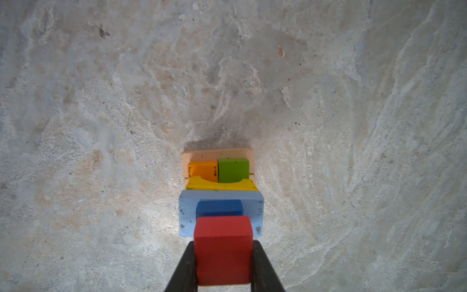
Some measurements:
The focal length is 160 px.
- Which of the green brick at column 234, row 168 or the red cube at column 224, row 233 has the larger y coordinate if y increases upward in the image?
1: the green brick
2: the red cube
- 1
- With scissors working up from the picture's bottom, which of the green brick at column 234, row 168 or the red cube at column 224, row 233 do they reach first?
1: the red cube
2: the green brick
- 1
